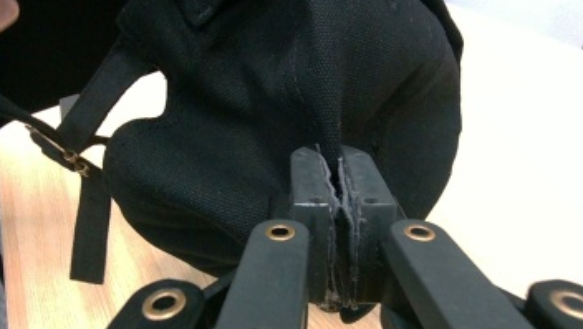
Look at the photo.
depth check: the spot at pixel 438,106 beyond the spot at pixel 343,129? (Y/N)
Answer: Y
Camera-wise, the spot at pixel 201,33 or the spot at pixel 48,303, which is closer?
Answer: the spot at pixel 201,33
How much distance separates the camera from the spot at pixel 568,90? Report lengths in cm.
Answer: approximately 35.5 cm
